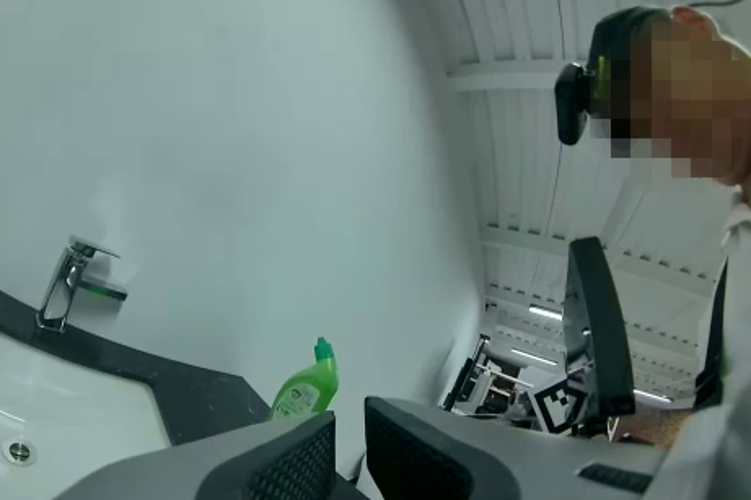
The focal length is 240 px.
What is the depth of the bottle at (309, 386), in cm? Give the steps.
Actual span: about 7.5 cm
Endpoints: (294, 375), (330, 403)
Span in pixels = sqrt((330 - 294)^2 + (403 - 375)^2) = 46 px
Depth = focal length * actual span / span in pixels = 240 * 7.5 / 46 = 39.1 cm
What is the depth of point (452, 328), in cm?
248.9
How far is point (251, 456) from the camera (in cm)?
6.5
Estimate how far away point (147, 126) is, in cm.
35.5
